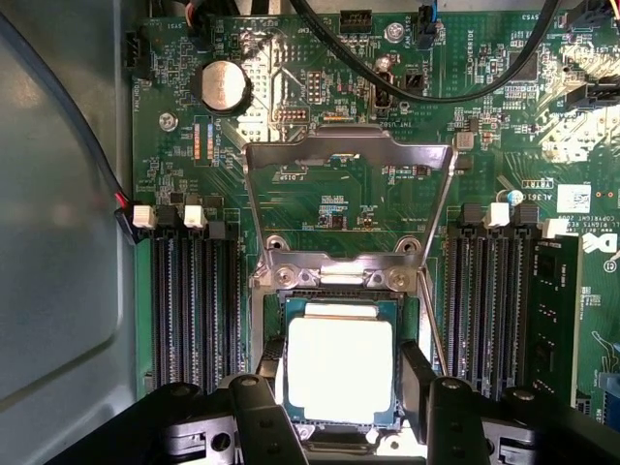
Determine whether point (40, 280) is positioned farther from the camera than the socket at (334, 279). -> No
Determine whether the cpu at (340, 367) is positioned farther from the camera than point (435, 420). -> Yes
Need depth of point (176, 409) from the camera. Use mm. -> Approx. 88 millimetres
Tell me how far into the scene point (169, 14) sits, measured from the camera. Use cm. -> Approx. 16.7 centimetres
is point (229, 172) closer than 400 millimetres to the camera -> Yes
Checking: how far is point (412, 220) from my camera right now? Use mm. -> Approx. 160 millimetres
